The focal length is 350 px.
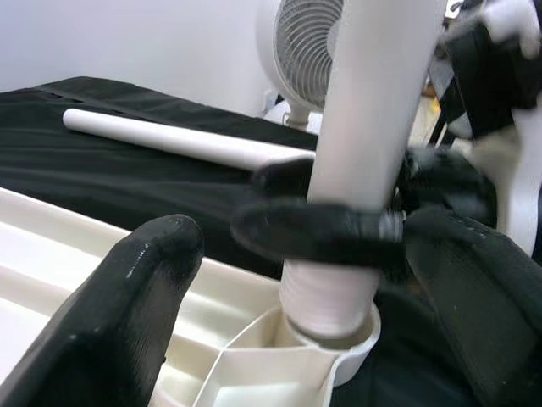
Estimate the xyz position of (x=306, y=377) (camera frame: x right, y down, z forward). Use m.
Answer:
(0.016, 0.091, 0.174)

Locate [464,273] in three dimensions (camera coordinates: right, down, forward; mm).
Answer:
(40, 16, 72)

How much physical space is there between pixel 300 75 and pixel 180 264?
549mm

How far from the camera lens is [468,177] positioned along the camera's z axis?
0.13 meters

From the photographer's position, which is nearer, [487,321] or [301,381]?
[487,321]

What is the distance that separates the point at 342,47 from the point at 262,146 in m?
0.24

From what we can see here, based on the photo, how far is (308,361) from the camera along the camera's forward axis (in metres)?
0.17

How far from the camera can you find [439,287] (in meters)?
0.08

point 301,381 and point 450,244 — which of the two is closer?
point 450,244

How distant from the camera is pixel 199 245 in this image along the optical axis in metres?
0.09

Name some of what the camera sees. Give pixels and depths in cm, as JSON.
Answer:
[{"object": "socket", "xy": [334, 340], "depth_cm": 17.8}]

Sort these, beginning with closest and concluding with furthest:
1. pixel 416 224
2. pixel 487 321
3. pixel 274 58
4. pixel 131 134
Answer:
pixel 487 321
pixel 416 224
pixel 131 134
pixel 274 58

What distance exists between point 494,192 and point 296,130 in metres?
0.40

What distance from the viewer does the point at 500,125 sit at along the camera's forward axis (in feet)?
0.39

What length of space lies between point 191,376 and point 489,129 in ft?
0.57

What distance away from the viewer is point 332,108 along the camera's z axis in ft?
0.43

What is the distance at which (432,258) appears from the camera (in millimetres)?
85

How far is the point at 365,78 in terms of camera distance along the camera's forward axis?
119mm
